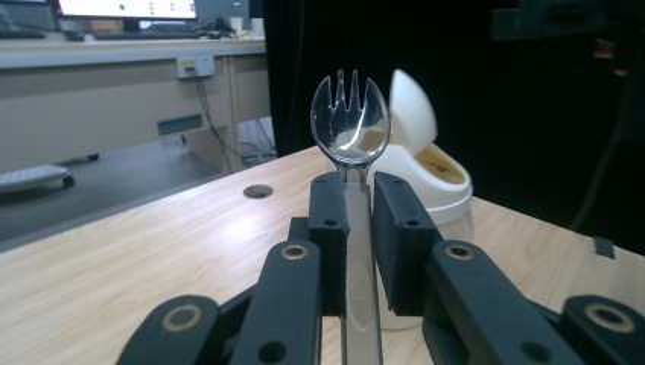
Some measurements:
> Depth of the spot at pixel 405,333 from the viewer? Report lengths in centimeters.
31.6 cm.
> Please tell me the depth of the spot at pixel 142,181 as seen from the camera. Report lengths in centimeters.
171.6 cm.
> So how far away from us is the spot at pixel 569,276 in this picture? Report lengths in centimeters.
39.4 cm.
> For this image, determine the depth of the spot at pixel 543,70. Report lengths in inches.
35.7 in.
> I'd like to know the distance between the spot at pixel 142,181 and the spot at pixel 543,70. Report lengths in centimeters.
177.9 cm.
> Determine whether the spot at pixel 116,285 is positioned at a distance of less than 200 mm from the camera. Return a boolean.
False
